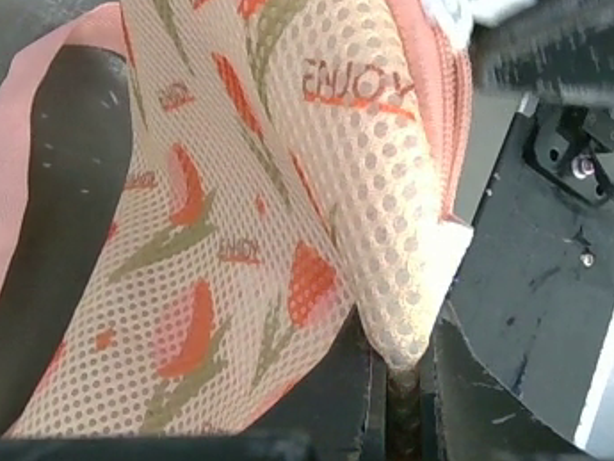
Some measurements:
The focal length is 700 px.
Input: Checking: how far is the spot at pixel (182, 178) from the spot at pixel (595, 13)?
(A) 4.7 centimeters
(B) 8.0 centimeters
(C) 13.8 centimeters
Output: (C)
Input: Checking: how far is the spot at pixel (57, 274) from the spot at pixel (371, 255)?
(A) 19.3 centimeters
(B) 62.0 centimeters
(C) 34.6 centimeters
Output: (A)
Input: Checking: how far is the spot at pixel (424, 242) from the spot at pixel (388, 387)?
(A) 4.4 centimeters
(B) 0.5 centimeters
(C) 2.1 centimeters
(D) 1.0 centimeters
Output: (C)
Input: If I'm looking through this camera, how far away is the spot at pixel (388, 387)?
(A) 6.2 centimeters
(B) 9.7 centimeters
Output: (B)
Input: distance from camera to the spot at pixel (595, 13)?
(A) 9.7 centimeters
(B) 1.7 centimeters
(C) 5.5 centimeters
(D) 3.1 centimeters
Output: (A)
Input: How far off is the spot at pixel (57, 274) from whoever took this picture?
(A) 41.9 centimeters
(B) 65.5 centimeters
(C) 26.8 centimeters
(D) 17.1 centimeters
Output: (C)
